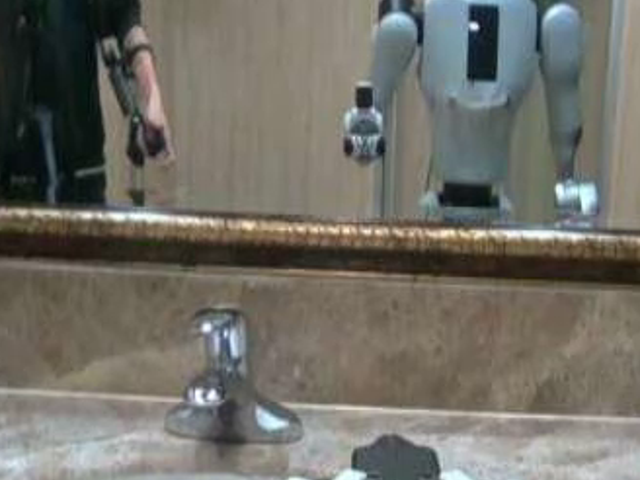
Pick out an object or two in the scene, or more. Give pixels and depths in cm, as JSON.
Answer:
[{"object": "faucet", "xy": [225, 387], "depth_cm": 62.2}]

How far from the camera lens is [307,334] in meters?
0.67

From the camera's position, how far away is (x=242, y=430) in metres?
0.62

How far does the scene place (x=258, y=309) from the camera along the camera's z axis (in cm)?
66.5

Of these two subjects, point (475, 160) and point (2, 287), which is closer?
point (2, 287)

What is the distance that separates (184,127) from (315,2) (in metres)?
0.58

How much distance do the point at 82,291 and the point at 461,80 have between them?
0.92 m

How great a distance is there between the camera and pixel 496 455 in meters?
0.59

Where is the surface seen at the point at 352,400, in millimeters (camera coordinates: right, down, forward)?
(35, 130, 684)

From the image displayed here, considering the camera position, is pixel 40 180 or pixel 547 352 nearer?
pixel 547 352

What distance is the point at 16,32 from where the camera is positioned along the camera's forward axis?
4.016 feet

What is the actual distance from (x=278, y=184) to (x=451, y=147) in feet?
3.56

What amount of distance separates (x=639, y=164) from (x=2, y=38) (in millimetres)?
1759

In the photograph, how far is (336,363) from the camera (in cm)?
67.8

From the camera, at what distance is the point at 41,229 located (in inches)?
25.32

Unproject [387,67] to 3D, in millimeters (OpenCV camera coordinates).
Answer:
(143, -273, 1347)

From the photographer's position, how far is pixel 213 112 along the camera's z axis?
2332 mm

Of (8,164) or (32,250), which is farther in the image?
(8,164)
